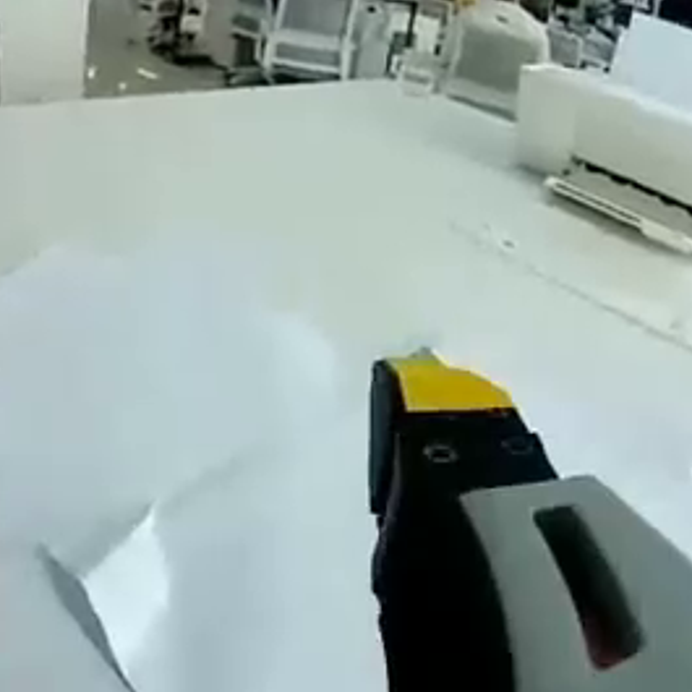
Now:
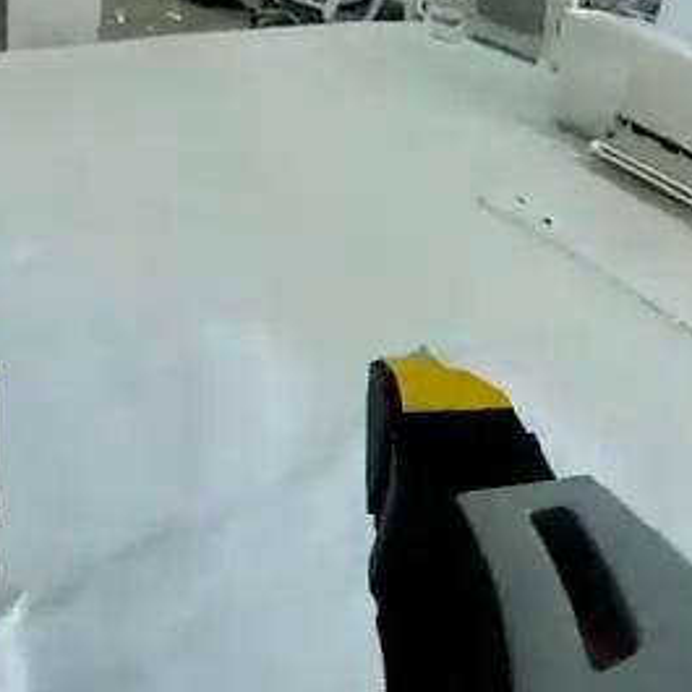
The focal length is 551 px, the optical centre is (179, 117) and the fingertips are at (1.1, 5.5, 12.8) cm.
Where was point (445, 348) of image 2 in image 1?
[443, 347]
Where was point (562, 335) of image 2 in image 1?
[525, 326]
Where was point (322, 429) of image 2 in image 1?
[342, 390]
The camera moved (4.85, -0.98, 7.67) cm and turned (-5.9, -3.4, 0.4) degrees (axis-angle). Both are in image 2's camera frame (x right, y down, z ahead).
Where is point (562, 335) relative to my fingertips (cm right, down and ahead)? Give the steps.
Same point in image 1: (525, 326)
Lens distortion: large, but it mostly cancels out here
Corrected for the turn = (525, 326) rotated by (5.9, 3.4, -0.4) degrees = (561, 268)
Parallax in y = 268 − 335 = -67 px
Pixels from centre = 268 − 117 = 151 px
Depth = (focal length × move down − pixels from centre × move ahead) ÷ parallax = (551 × (-0.98) − 151 × 7.67) ÷ (-67) = (-539.98 − 1158.17) ÷ (-67) = -1698.15 ÷ (-67) = 25.3 cm
Right of the camera ≈ 23.1 cm
Down from the camera ≈ 13.1 cm
From the fingertips = (right, down, depth) − fingertips = (23.1, 13.1, 25.3) − (1.1, 5.5, 12.8) = (22.0, 7.6, 12.5) cm
Between the fingers? no
